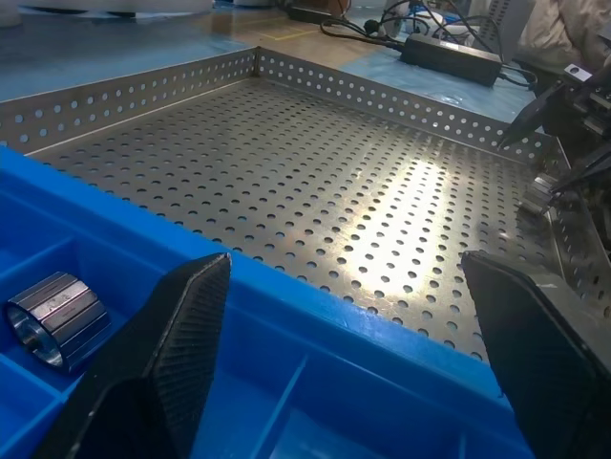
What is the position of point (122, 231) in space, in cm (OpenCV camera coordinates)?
(-7.3, 0.0, 14.8)

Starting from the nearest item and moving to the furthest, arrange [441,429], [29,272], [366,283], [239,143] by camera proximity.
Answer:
[441,429]
[29,272]
[366,283]
[239,143]

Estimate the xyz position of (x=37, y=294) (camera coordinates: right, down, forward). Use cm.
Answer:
(-9.9, 2.3, 13.6)

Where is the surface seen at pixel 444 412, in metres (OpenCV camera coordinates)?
(0.046, 0.060, 0.122)

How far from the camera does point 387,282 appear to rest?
236 mm

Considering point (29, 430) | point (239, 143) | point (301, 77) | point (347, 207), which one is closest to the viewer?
point (29, 430)

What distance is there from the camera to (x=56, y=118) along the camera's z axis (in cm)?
28.7

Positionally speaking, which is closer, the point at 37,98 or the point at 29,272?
the point at 29,272

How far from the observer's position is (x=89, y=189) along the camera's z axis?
0.526ft

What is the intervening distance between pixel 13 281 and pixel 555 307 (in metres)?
0.176

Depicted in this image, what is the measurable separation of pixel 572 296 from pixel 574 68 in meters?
0.370

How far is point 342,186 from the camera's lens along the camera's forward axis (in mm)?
321

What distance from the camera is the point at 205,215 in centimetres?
25.1

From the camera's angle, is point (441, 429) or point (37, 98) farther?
point (37, 98)

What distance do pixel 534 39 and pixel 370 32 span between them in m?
0.597

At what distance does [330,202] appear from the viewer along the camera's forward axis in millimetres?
297

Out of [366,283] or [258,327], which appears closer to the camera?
[258,327]

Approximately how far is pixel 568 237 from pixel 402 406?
0.824 ft

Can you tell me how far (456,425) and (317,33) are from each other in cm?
92.4

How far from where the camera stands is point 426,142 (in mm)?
448

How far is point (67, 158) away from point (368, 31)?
36.09 inches

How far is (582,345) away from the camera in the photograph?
0.061 meters

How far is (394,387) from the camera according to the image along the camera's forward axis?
0.414ft
